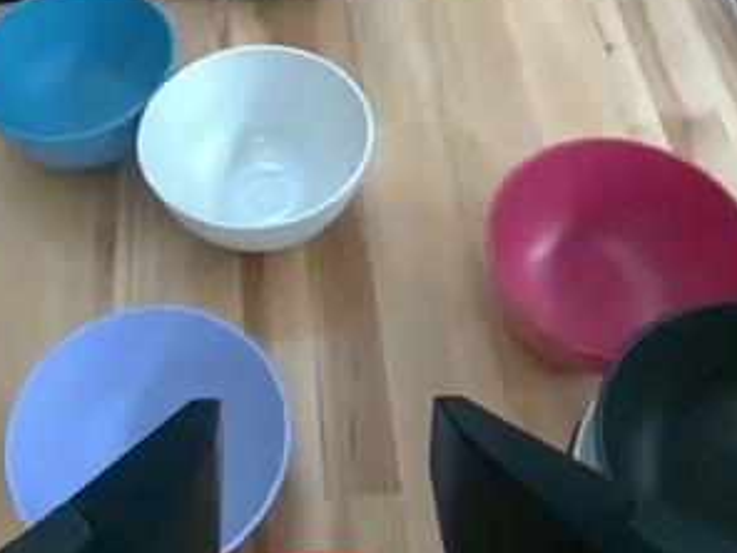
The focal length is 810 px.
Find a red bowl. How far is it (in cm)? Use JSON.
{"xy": [623, 242], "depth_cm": 52.2}
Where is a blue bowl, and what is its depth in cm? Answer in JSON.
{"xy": [75, 56], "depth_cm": 61.9}
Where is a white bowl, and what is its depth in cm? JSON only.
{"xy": [257, 140], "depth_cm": 57.5}
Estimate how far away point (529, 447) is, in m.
0.088
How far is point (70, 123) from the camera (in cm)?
61.2
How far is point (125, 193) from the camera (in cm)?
59.3
